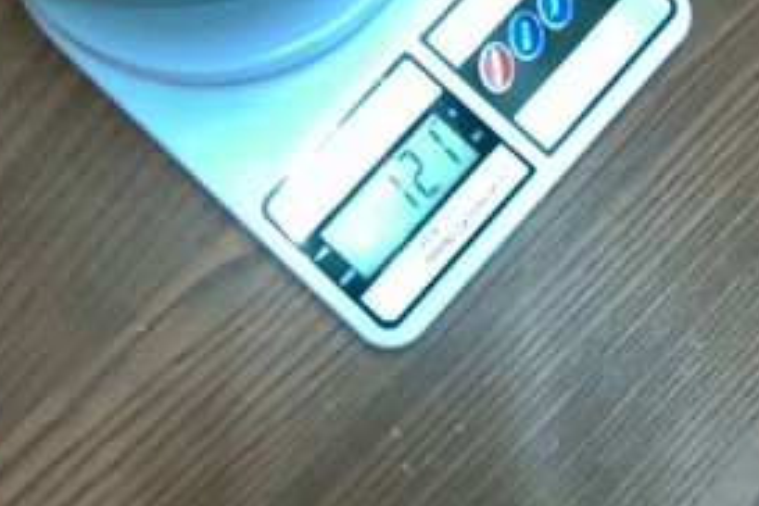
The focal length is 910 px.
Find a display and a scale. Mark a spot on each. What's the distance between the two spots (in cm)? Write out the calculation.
Display: at (432, 159), depth ≈ 28.0 cm
Scale: at (376, 101), depth ≈ 28.2 cm
Offset in the image plane ≈ 2.5 cm
Depth offset = 28.2 - 28.0 = 0.2 cm
Distance = √(offset in the image plane² + depth offset²) = √(2.5² + 0.2²) = 2.5 cm
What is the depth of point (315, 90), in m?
0.281
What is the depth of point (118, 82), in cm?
28.2
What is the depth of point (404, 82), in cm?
28.3
